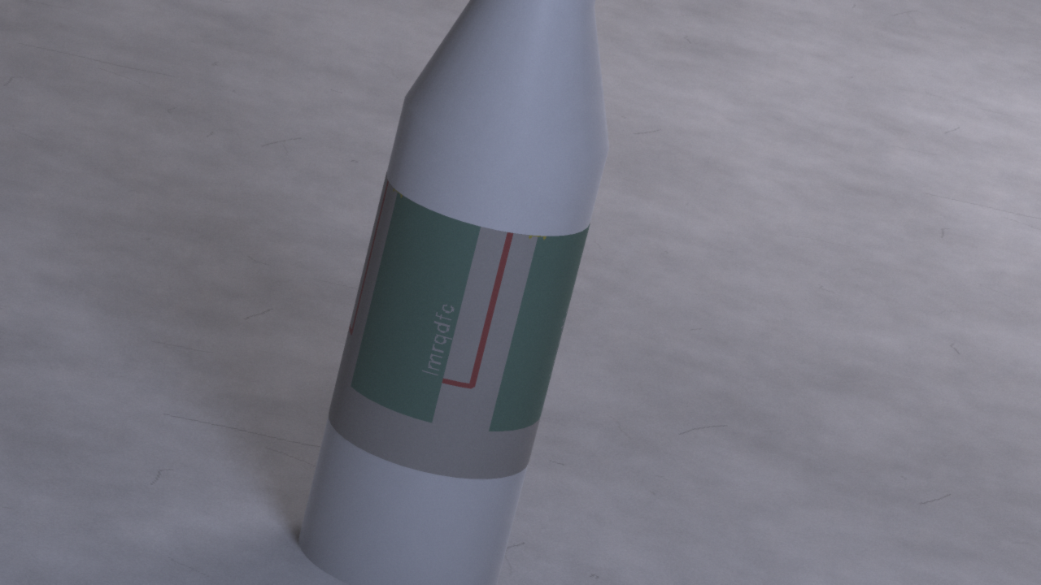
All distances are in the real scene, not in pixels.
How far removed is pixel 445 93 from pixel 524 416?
0.099 m

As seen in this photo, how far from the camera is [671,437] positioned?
1.435m

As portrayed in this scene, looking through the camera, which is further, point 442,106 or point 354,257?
point 354,257

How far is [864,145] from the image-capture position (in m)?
1.854

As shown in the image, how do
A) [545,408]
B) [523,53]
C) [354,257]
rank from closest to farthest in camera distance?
[523,53] → [545,408] → [354,257]

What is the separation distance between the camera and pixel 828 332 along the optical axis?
5.206 ft

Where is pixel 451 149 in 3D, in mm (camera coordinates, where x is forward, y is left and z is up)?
(1206, 19, 40)

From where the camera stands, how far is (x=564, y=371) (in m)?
1.473

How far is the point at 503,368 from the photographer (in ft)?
4.022

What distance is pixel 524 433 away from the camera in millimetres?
1243

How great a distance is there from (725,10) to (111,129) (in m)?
0.488

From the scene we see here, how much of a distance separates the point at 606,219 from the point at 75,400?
36.9 cm

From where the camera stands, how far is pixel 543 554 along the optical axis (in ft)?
4.283

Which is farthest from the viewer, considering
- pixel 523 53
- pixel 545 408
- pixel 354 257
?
pixel 354 257

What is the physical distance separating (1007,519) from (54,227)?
0.341 m

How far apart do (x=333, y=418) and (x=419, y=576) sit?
5.2cm

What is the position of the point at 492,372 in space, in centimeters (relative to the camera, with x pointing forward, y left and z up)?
(122.5, 0.8, -2.3)

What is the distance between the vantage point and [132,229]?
1507 millimetres

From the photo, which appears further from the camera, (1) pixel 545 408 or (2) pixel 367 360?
(1) pixel 545 408

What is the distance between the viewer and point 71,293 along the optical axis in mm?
1428

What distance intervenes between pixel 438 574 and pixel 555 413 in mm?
194

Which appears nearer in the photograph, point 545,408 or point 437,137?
point 437,137

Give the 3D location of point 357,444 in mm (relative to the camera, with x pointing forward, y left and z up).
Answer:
(1238, 47, -43)
